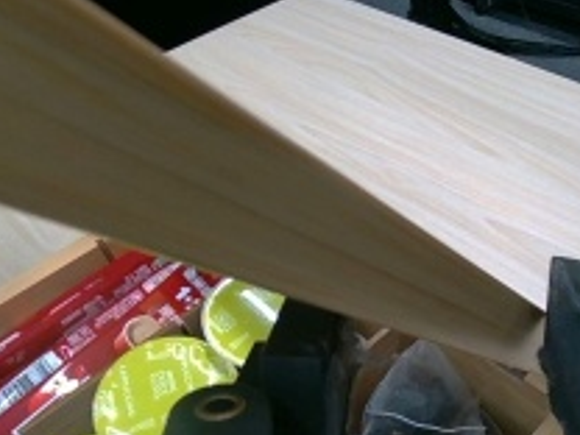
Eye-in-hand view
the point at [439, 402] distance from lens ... 20 centimetres
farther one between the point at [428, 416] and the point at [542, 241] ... the point at [542, 241]
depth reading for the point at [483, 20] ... 183 centimetres
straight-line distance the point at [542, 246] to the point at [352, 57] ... 28 centimetres
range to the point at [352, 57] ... 55 centimetres
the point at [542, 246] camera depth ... 34 centimetres
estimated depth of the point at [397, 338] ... 23 centimetres
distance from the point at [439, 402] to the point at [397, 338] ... 3 centimetres
